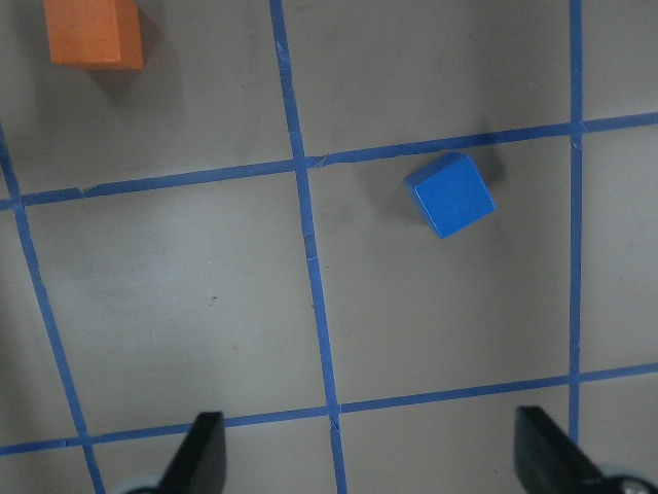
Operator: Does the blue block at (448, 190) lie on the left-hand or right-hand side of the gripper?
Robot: Right.
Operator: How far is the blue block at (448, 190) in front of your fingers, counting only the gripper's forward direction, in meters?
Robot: 0.215 m.
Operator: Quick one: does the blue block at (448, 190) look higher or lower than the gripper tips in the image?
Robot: Higher.
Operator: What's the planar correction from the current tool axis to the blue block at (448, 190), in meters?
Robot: Right by 0.077 m / up by 0.077 m.
